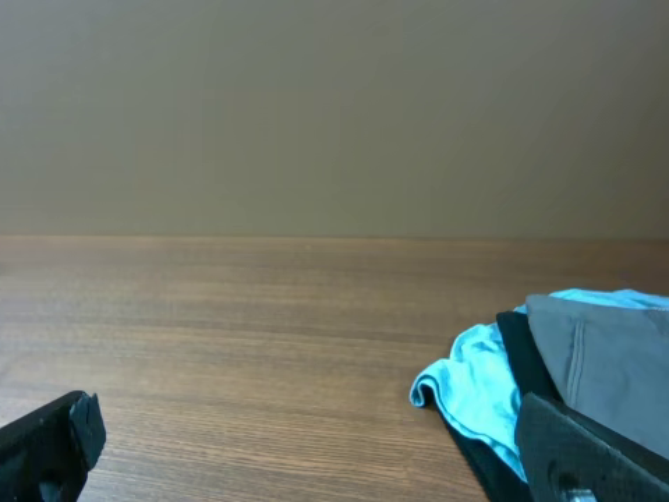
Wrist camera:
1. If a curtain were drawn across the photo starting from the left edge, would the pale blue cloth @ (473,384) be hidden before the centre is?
no
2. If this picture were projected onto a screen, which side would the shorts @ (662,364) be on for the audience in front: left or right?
right
